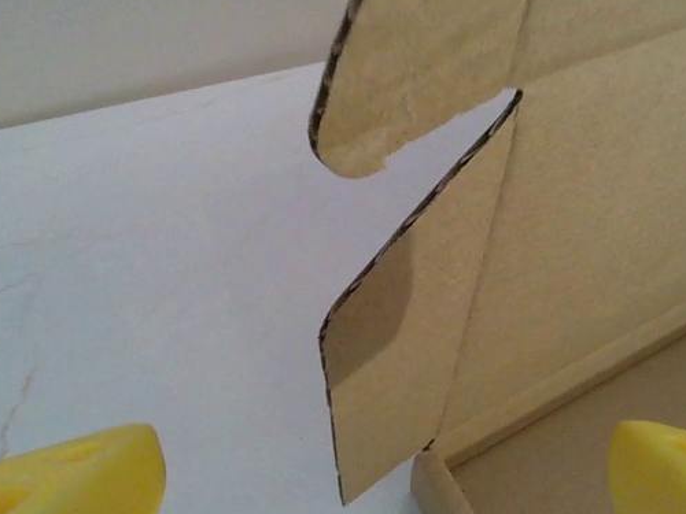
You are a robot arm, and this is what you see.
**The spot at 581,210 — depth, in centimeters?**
13.3

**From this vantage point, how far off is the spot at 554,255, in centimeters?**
14.4

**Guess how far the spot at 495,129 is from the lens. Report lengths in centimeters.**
9.5

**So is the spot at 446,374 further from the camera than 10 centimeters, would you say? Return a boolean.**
True

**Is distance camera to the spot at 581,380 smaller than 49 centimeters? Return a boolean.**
True

